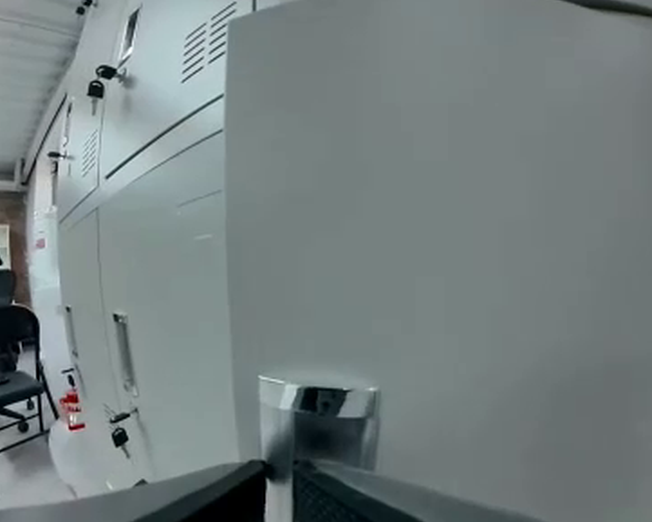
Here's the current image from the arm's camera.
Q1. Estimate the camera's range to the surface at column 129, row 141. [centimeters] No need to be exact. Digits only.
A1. 26

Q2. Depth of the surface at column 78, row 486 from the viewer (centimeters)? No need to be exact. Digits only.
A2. 38

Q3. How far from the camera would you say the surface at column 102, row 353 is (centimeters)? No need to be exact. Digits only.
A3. 31

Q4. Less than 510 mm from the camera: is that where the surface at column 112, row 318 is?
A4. yes

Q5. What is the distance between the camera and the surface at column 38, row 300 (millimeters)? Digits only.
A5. 938

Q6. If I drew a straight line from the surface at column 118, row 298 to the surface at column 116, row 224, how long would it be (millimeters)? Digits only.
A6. 89

